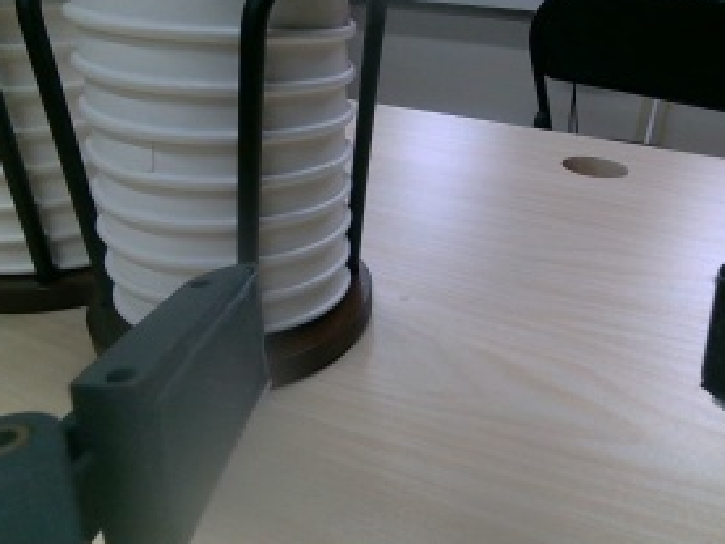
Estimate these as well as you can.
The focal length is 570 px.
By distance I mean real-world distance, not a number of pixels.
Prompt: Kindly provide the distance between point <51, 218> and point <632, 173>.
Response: approx 36.1 centimeters

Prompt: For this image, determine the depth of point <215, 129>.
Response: The camera is 16.2 centimeters from point <215, 129>.

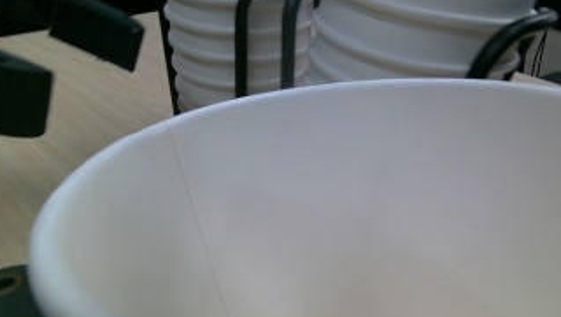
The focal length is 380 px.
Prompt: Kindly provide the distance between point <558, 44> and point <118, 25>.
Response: approx 147.9 centimeters

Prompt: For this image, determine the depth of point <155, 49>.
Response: The camera is 43.5 centimeters from point <155, 49>.

